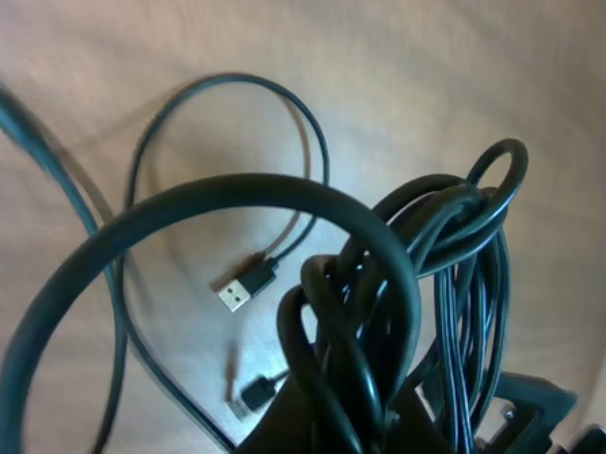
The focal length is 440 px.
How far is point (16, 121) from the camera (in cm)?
15.7
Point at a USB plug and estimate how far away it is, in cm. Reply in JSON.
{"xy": [255, 278], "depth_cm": 23.6}
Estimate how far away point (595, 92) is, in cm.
45.1
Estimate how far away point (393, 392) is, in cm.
7.1
